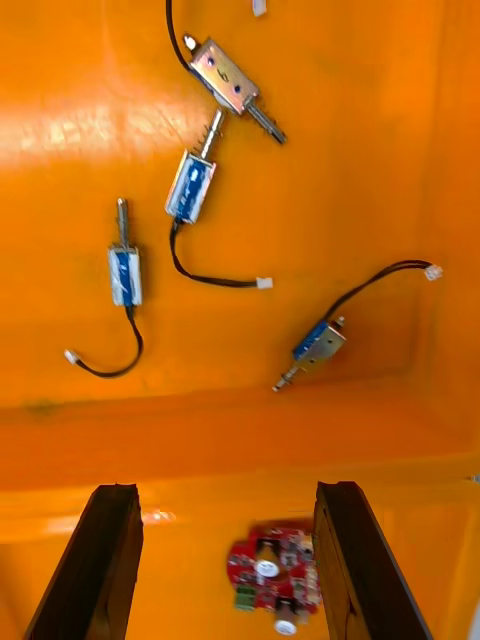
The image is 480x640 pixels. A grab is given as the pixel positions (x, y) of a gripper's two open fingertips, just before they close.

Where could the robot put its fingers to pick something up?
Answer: [[277, 325], [367, 314]]

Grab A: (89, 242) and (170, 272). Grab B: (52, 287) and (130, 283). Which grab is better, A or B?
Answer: A

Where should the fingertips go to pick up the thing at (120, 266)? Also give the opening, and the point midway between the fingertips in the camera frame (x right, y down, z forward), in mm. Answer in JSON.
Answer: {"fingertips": [[92, 249], [162, 250]], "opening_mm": 36, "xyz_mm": [-53, -31, 203]}

